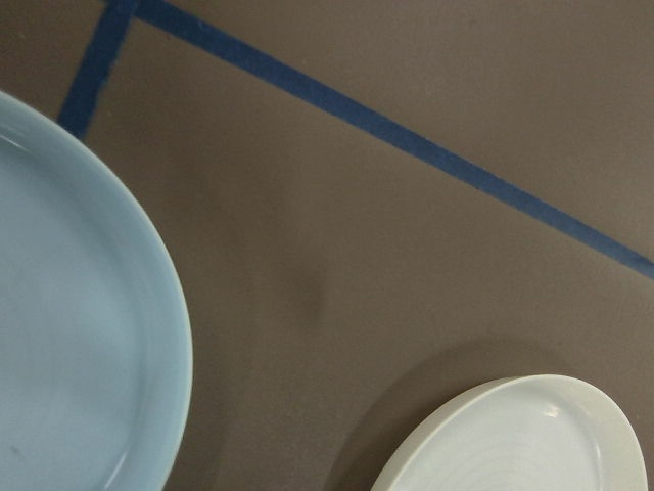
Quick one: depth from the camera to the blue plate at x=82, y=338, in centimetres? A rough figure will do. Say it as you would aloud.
sixteen centimetres

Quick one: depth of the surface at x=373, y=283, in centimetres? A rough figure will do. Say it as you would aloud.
twenty-one centimetres

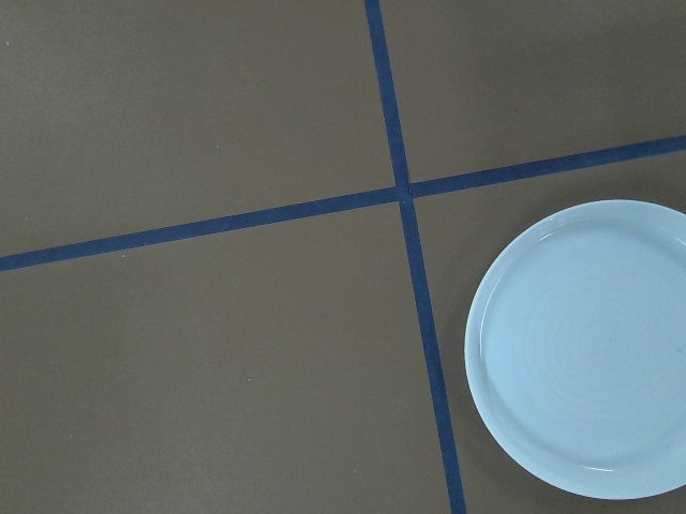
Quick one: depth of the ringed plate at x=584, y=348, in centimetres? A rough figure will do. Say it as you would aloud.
thirty-three centimetres

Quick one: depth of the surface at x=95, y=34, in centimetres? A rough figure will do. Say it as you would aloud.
thirty-five centimetres

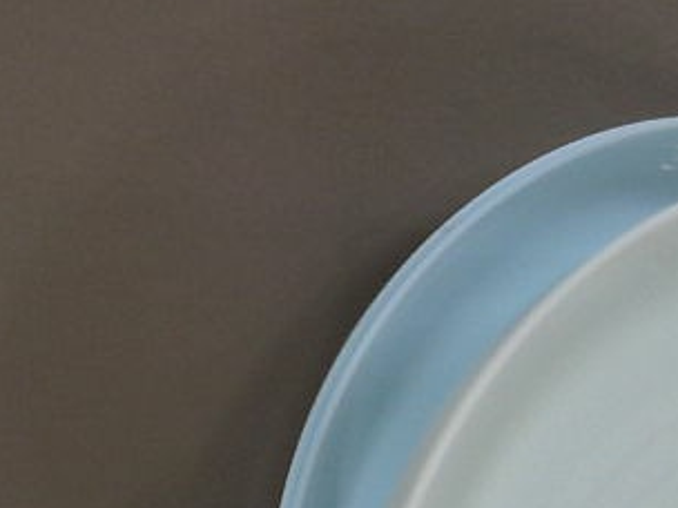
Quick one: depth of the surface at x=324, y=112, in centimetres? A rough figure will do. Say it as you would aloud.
twenty-one centimetres

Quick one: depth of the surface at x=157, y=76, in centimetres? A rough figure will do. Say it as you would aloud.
nineteen centimetres

